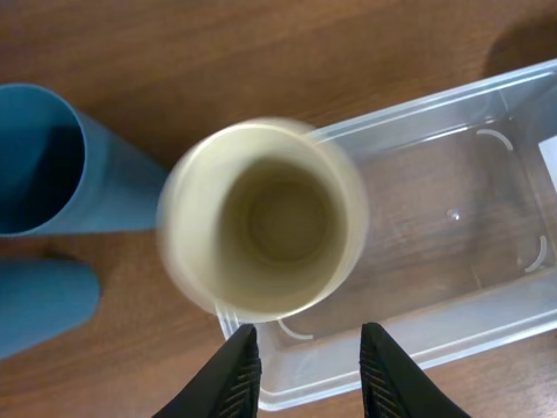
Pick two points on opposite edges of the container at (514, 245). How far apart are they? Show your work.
Physical span ~ 18.7 cm
Edge pixels: (395, 106), (470, 355)
Span in the image = sqrt((470 - 395)**2 + (355 - 106)**2) = 260 px
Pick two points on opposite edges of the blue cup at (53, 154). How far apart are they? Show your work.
Physical span ~ 8.5 cm
Edge pixels: (53, 93), (53, 233)
Span in the image = 233 - 93 = 140 px
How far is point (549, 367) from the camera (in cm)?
35.6
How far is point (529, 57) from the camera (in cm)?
38.5
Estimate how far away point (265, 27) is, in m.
0.398
